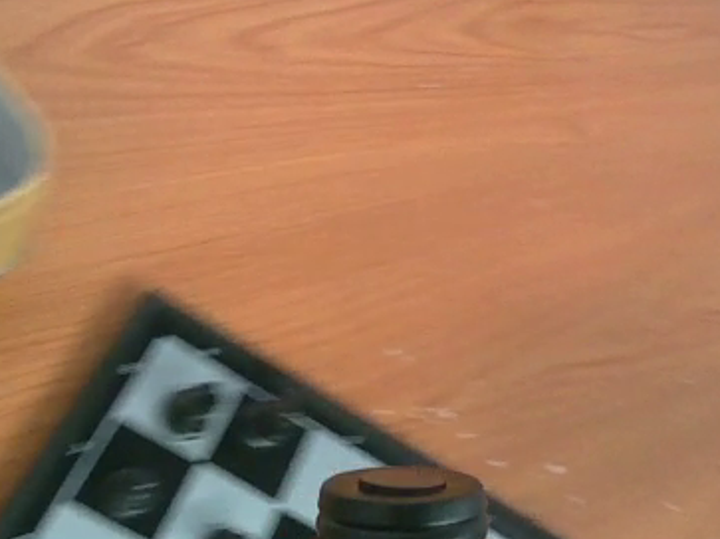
Order pixel [645, 379] and pixel [592, 129] by distance to the camera: which is closest? -> pixel [645, 379]
Give me the range from the camera to pixel [437, 216]. -> around 38.1 centimetres
From where the camera sits, does pixel [379, 22] lie nearer than pixel [340, 266]? Yes or no? -> no
Range to pixel [661, 327]? -> around 42.9 centimetres
is pixel [318, 0] closer than 90 centimetres to the camera
Yes or no? -> yes
What is the direct line distance between pixel [379, 22] and pixel [437, 216]? -> around 11.4 centimetres
